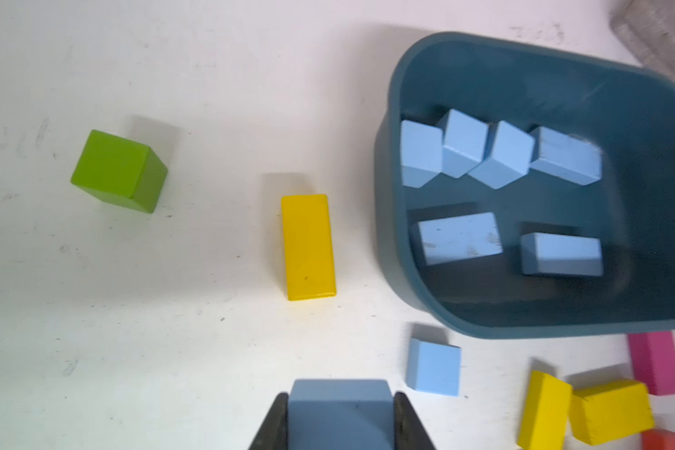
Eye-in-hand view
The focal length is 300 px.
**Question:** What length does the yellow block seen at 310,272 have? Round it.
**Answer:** 0.06 meters

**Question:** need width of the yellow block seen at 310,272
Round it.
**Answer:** 0.03 meters

